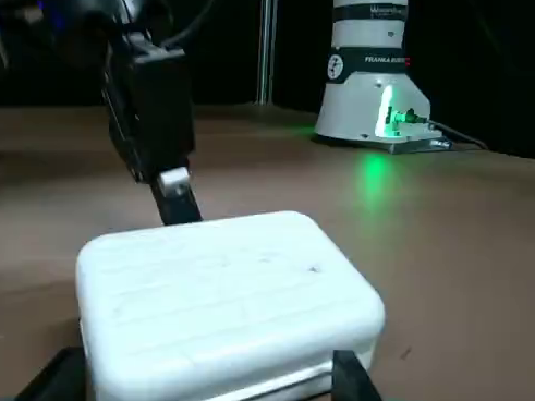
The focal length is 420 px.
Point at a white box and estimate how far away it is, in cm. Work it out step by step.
Location: (215, 321)
Endpoints: (86, 351), (376, 293)
Apparent size = sqrt((376 - 86)**2 + (351 - 293)**2) = 296 px
Physical size ~ 10.3 cm
Depth = focal length * physical size / apparent size = 420 * 10.3 / 296 = 14.6 cm
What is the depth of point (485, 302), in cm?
23.5
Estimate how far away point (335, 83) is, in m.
0.669
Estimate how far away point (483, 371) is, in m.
0.181
